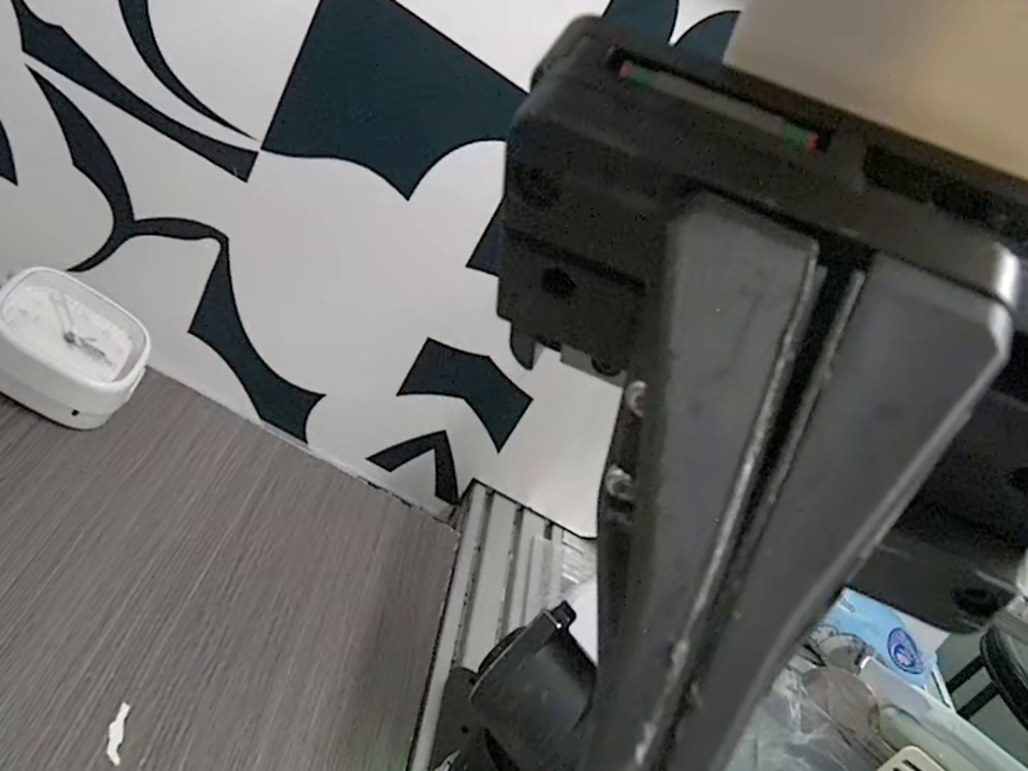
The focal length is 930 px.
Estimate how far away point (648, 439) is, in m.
0.111
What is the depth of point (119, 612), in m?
0.518
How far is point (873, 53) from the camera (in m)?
0.125
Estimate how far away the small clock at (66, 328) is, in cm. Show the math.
True span ~ 8.7 cm
Edges: (21, 402), (91, 288)
Span in pixels = sqrt((91 - 21)**2 + (402 - 288)**2) = 134 px
Distance = focal length * true span / span in pixels = 930 * 8.7 / 134 = 60.4 cm
